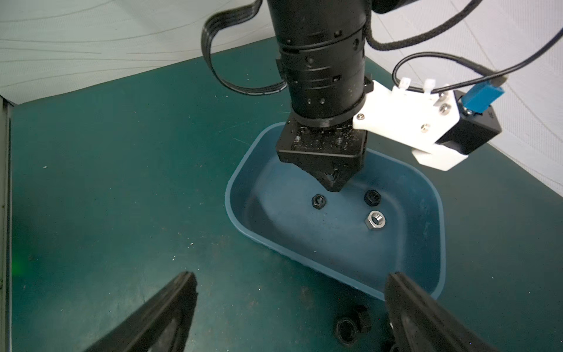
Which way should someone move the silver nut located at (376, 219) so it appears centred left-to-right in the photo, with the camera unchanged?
left
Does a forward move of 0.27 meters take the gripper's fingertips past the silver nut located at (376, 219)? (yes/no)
yes
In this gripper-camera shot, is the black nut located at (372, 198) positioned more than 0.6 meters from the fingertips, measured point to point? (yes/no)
no
